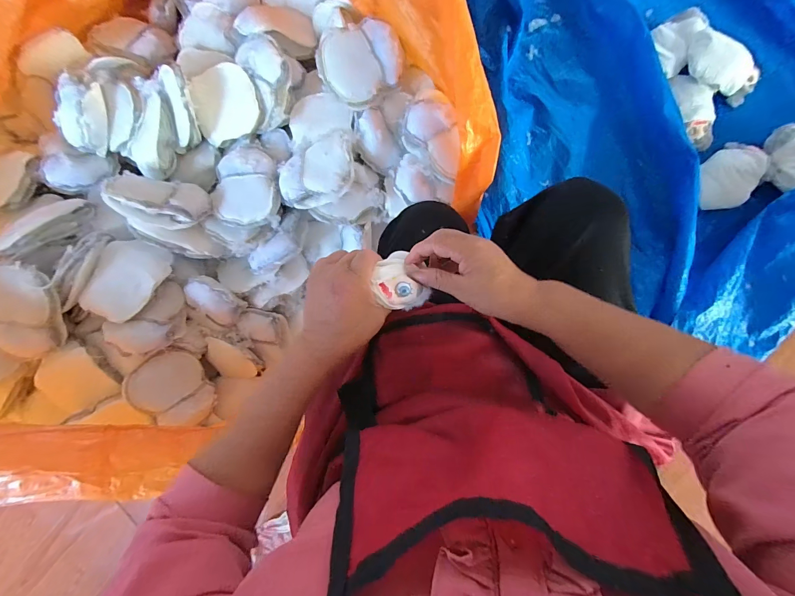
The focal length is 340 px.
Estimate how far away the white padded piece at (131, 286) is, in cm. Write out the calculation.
Edge pixels: (147, 242), (106, 320)
Actual size ≈ 17.7 cm
Size in pixels = sqrt((147 - 106)^2 + (320 - 242)^2) = 88 px
Distance = focal length * actual size / size in pixels = 340 * 17.7 / 88 = 68.4 cm
